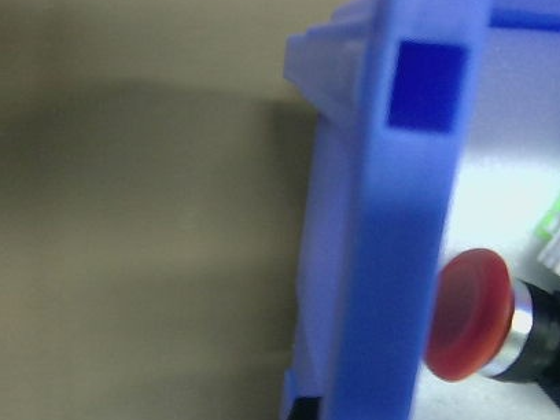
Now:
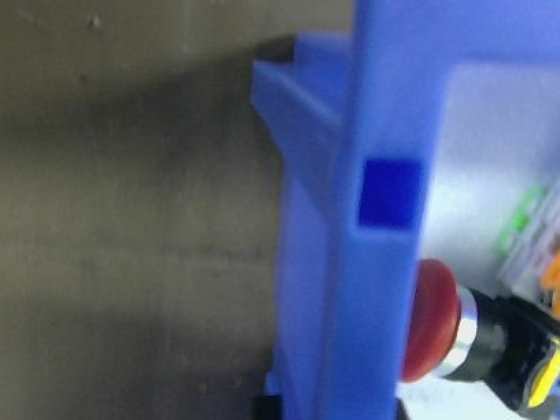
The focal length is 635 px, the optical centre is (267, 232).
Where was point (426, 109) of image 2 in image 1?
moved
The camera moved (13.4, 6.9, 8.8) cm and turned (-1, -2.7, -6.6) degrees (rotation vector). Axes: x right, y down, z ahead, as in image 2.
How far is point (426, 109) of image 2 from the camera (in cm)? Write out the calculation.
In image 1: it moved, so can't triangulate
Depth: about 9.4 cm
